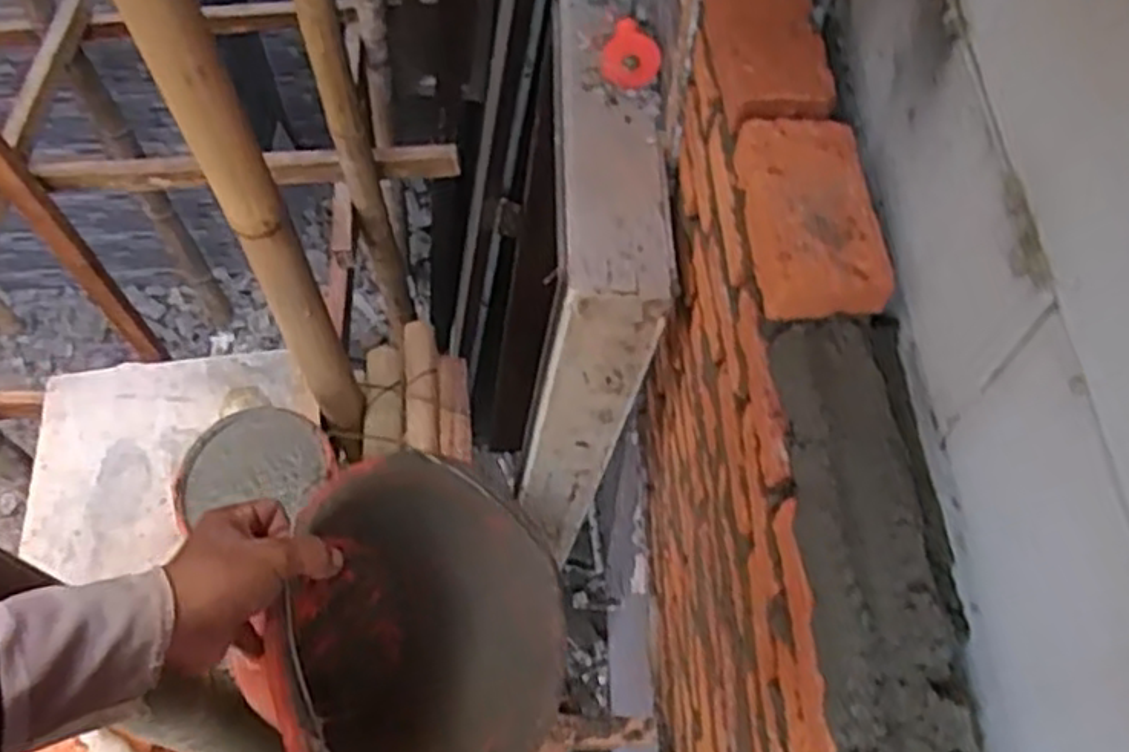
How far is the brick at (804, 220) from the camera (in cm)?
83.0
